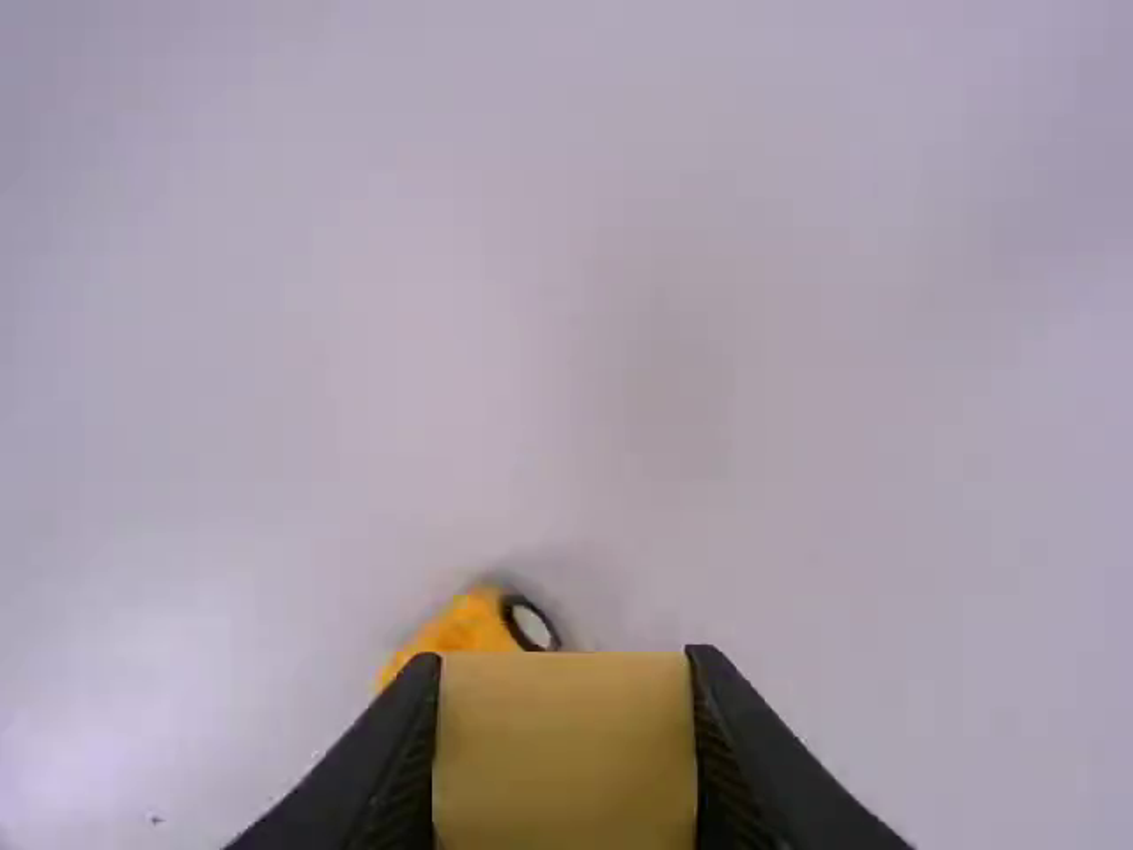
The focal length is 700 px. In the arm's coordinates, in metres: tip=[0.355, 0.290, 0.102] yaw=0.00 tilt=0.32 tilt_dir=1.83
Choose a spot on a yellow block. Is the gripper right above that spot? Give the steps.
Yellow block: pixel (565, 753)
Spot straight below the gripper: (573, 687)
Offset right in the image ≈ 0.000 m
Offset up in the image ≈ -0.002 m
Image right, in the arm's axes = (cos(yaw), sin(yaw)) = (cos(0.00), sin(0.00)) = (1.000, 0.000)
Image up, in the arm's axes = (-sin(yaw), cos(yaw)) = (0.000, 1.000)
Move = offset right × image right + offset up × image up = 0.000 × (1.000, 0.000) + (-0.002) × (0.000, 1.000) = (0.000, -0.002) m
Target = tip + move = (0.355, 0.290) + (0.000, -0.002) = (0.355, 0.288) m
Distance to move = √(0.000² + (-0.002)²) = 0.002 m
Lined up (within 0.02 m)? 0.002 < 0.02, so yes
